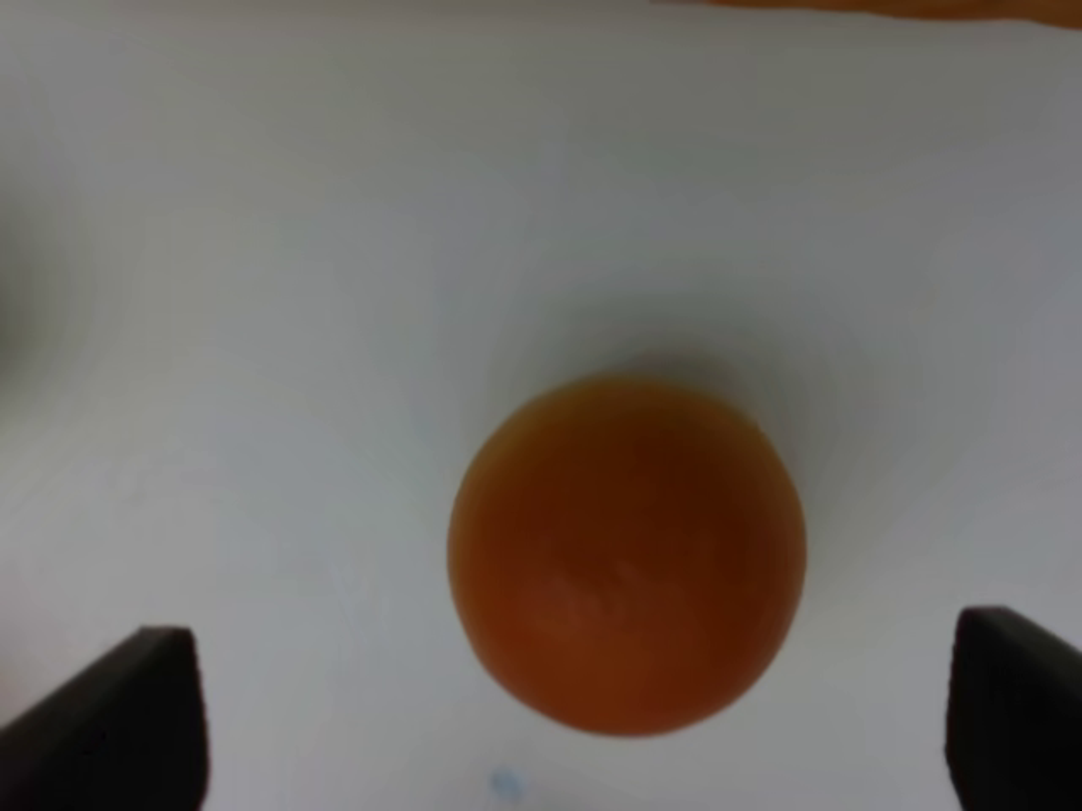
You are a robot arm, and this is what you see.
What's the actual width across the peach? about 0.069 metres
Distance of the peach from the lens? about 0.178 metres
